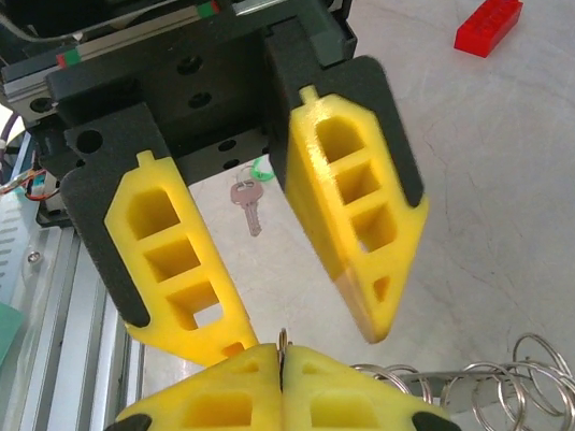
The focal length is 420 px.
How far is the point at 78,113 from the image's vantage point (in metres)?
0.102

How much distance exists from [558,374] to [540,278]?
2.50 inches

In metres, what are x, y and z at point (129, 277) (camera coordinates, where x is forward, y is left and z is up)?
(0.095, 0.036, -0.014)

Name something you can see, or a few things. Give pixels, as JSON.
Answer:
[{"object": "green tag", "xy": [263, 171]}]

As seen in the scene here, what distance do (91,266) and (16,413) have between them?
0.108 meters

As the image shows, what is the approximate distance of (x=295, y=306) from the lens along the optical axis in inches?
11.05

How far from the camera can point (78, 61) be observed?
10.3cm

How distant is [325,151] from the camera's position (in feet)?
0.371

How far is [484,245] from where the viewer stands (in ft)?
0.935

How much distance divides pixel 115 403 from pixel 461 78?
0.373 metres

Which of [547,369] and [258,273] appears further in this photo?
[258,273]

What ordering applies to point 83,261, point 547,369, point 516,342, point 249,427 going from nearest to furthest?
point 249,427 → point 547,369 → point 516,342 → point 83,261

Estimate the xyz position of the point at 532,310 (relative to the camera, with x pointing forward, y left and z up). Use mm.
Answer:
(257, -147, -57)

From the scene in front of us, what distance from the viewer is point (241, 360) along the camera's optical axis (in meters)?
0.082

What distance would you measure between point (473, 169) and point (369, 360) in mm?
165

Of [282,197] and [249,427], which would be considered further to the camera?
[282,197]

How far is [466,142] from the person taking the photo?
0.335m

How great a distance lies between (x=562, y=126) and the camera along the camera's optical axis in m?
0.330
